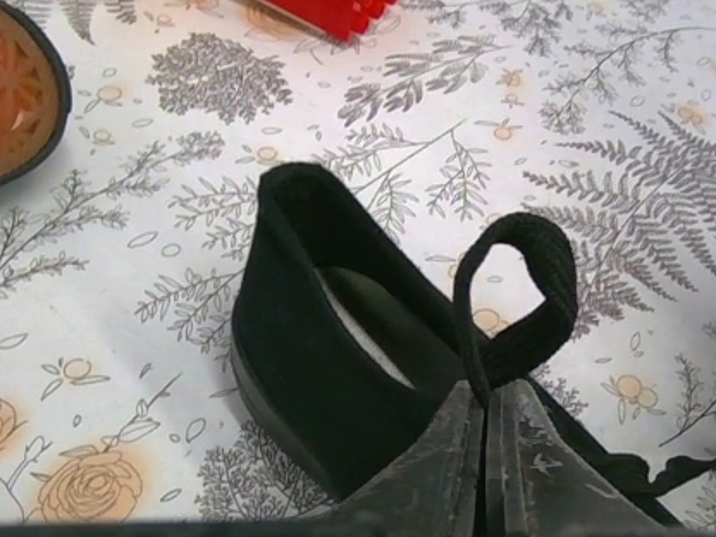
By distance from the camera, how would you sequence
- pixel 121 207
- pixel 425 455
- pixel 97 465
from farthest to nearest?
pixel 121 207, pixel 97 465, pixel 425 455

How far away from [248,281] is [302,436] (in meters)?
0.049

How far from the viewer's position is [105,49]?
1.183ft

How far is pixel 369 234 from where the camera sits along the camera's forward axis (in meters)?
0.218

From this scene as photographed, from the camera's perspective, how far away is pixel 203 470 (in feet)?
0.782

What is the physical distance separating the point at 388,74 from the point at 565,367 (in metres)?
0.174

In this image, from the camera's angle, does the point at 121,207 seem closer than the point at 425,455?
No

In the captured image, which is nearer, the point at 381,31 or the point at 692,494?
the point at 692,494

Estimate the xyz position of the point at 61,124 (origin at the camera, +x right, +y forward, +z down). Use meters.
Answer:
(-0.101, 0.287, -0.050)

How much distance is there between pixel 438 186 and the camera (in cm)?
32.2

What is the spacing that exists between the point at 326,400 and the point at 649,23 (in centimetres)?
33.4

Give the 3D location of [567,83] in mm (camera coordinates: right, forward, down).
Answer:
(108, 375, -96)

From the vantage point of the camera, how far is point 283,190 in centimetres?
21.4

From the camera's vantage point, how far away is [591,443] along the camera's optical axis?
0.699 ft

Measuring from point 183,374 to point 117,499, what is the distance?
45 millimetres

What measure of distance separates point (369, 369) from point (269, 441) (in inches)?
2.59

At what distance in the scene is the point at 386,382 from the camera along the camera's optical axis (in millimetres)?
192

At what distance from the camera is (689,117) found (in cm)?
36.7

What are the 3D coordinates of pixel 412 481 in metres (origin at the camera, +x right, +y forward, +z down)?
(0.007, 0.090, 0.026)

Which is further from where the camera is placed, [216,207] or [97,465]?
[216,207]

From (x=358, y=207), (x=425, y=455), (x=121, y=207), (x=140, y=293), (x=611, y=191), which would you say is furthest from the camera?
(x=611, y=191)

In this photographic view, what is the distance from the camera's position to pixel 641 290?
293 mm

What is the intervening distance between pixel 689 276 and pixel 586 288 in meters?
0.050
